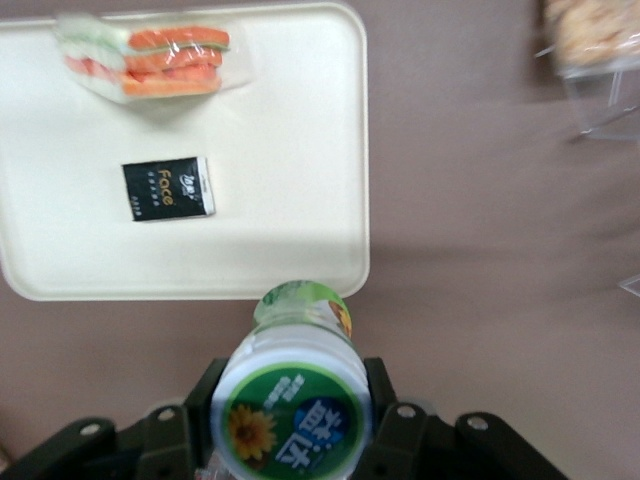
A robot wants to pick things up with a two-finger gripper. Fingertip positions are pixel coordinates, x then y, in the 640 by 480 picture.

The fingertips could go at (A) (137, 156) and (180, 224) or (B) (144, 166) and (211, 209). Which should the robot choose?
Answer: A

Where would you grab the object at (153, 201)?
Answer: [[168, 147], [181, 226]]

